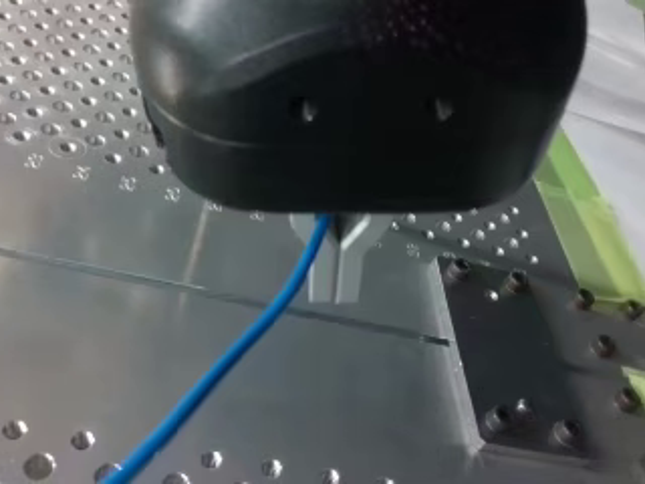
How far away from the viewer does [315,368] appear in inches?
9.15

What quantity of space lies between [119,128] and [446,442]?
20.6 cm

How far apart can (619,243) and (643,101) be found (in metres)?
0.289

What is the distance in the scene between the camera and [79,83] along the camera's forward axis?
0.312 metres

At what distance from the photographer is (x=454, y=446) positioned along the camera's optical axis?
22.8 cm

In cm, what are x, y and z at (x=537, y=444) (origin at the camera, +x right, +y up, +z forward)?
(8.2, -7.7, 23.7)

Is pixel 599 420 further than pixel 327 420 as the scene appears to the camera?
Yes

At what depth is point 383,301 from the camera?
10.68 inches

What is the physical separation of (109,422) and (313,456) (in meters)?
0.068

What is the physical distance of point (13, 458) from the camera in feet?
0.564

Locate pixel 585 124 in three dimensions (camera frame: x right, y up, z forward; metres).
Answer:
(0.203, 0.091, 0.491)

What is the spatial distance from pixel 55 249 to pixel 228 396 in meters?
0.089

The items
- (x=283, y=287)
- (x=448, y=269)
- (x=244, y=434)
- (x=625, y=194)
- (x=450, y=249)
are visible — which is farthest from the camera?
(x=625, y=194)

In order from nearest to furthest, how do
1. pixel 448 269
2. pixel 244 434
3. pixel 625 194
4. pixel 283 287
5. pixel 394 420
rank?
pixel 244 434
pixel 394 420
pixel 283 287
pixel 448 269
pixel 625 194

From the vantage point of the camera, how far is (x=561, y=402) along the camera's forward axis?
10.20 inches

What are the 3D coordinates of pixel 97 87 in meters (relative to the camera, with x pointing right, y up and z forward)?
(-0.116, 0.080, 0.314)

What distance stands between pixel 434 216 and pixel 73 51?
0.706ft

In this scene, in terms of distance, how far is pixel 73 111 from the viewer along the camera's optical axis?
0.294m

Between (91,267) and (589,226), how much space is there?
288 mm

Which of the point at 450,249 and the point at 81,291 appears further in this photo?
the point at 450,249

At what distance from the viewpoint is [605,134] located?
1.605ft

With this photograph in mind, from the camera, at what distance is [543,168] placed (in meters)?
0.411
